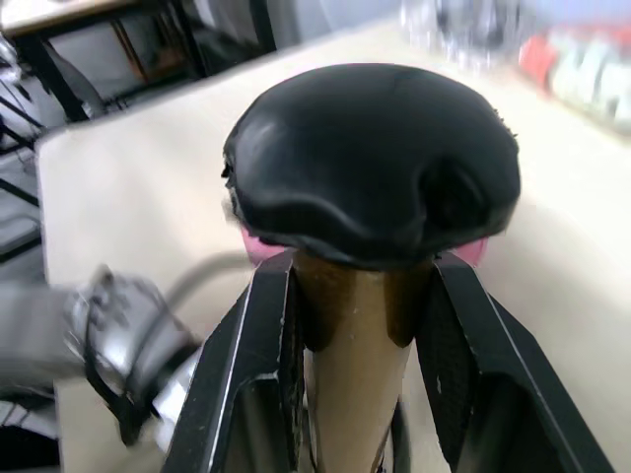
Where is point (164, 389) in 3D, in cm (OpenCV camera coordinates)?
(-8.3, 8.6, 21.1)

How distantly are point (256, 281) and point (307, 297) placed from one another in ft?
0.03

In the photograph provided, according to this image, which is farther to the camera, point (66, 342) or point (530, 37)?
point (530, 37)

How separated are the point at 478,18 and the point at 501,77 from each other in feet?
0.35

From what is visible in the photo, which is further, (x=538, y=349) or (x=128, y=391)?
(x=128, y=391)

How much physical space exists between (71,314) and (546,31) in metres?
0.64

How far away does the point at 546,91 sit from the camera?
510 mm

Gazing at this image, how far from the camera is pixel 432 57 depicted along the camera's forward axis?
2.064ft

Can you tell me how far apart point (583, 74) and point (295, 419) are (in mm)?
543

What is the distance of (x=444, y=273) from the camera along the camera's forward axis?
0.242 ft

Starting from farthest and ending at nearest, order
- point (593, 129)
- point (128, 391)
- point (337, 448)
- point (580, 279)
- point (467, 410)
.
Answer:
point (593, 129) > point (580, 279) > point (128, 391) > point (337, 448) > point (467, 410)

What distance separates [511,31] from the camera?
0.56m

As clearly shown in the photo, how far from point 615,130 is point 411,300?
0.50 metres

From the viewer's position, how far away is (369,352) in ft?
0.26

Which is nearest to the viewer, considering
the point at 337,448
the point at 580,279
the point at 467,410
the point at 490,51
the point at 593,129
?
the point at 467,410

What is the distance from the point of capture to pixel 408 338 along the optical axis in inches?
3.27

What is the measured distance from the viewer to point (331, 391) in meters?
0.09

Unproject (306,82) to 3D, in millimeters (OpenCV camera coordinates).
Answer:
(-1, -26, 65)

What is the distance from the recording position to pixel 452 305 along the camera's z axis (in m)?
0.07

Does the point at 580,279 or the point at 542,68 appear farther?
the point at 542,68

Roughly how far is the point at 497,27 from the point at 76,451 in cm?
69.8

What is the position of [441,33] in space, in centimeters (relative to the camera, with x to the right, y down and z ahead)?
(21.0, -33.3, 63.1)

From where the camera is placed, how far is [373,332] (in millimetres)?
76
